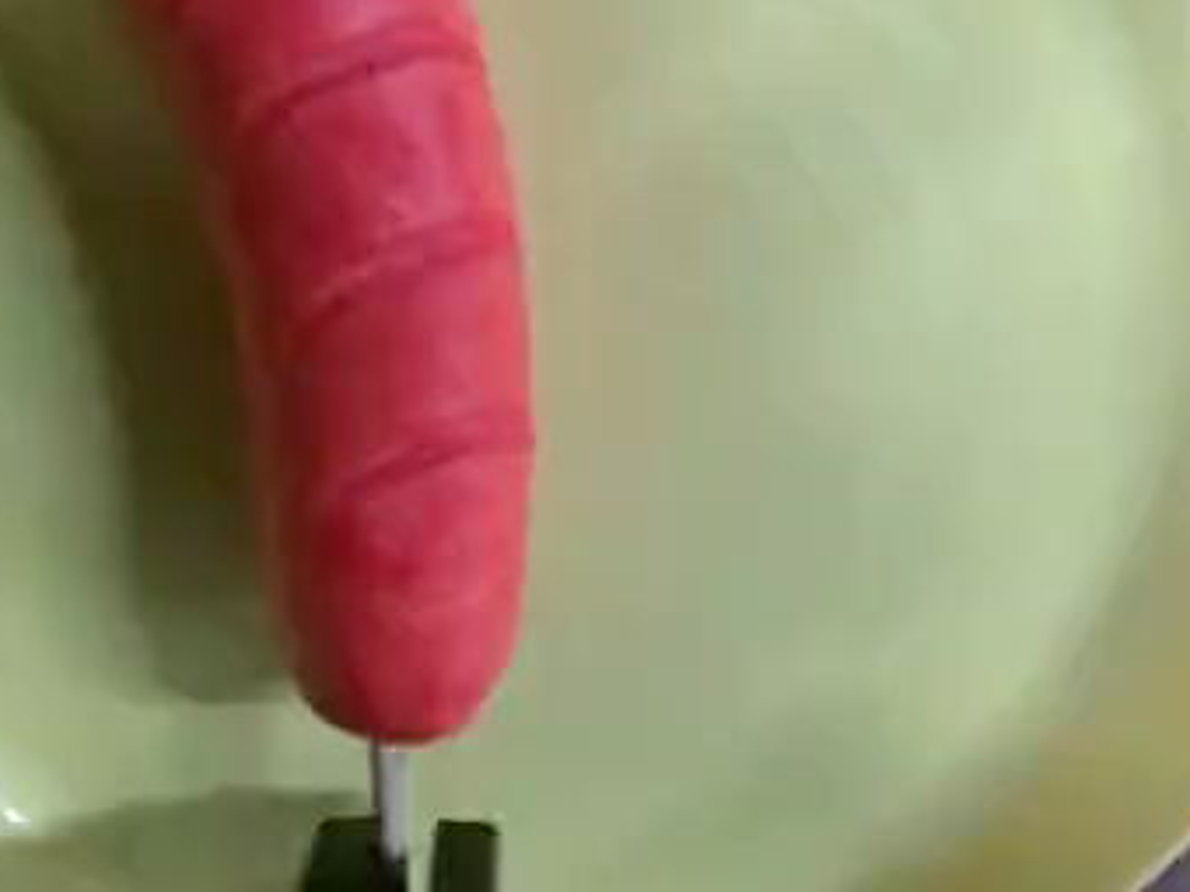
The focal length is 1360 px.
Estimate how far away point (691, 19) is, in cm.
13.5
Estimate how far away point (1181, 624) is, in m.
0.161
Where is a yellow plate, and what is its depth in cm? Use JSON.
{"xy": [1041, 306], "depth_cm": 15.0}
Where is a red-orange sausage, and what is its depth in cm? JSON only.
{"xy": [323, 201], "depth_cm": 11.3}
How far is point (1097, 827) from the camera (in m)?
0.165
